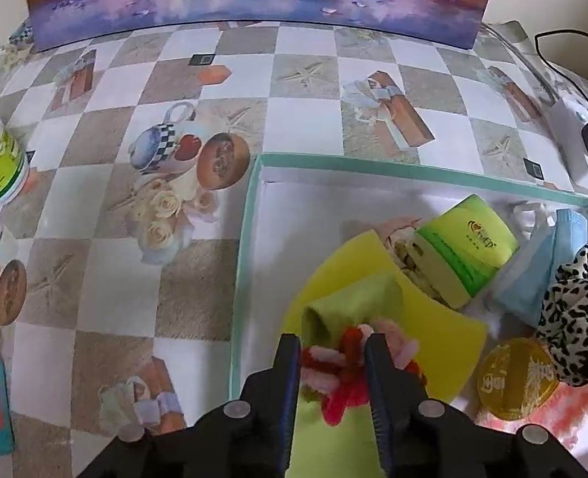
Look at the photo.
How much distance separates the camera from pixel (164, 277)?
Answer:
21.5cm
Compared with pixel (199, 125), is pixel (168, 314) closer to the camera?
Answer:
Yes
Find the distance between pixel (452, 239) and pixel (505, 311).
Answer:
8.6cm
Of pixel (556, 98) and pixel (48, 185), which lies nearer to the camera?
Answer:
Pixel (48, 185)
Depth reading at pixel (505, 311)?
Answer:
20.6cm
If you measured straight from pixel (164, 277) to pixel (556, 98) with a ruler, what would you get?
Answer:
49.0cm
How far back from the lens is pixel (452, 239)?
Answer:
17.4cm
